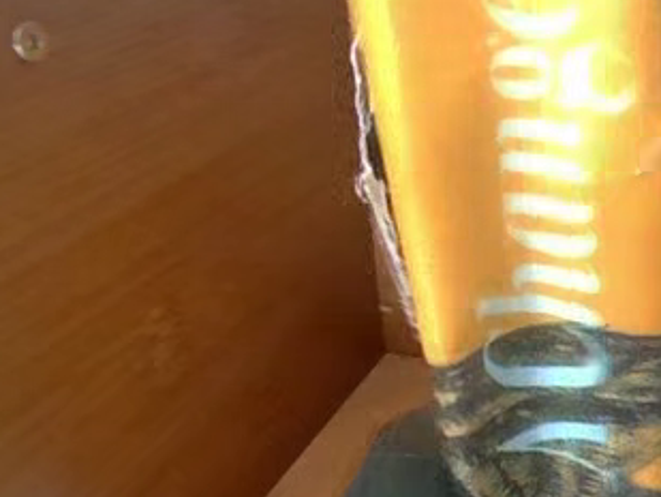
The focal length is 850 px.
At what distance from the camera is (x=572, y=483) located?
0.221ft

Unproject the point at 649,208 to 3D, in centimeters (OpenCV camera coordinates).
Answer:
(2.4, -0.3, 6.1)

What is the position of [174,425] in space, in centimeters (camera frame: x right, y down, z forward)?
(-4.5, 5.1, 25.0)

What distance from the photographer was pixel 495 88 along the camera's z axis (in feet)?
0.204

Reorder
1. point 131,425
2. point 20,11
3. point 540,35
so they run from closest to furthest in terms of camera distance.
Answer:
point 540,35 → point 20,11 → point 131,425

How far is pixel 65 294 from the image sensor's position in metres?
0.210

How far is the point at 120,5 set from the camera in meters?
0.212

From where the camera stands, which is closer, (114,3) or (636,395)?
(636,395)

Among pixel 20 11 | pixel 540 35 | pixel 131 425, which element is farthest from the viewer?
pixel 131 425

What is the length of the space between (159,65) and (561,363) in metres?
0.180

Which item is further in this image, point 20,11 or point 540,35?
point 20,11

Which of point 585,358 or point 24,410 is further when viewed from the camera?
point 24,410

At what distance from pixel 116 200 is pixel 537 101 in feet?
0.562

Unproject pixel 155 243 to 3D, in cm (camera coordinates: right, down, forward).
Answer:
(-4.5, -0.1, 23.4)

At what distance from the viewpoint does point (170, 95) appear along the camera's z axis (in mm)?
232

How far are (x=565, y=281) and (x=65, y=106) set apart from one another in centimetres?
16.1

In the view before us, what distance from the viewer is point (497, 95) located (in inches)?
2.45

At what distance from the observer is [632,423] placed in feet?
0.212

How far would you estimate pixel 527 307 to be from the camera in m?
0.065

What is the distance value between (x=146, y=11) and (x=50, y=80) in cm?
3.5

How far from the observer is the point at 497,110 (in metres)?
0.062

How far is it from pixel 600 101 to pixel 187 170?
7.48 inches
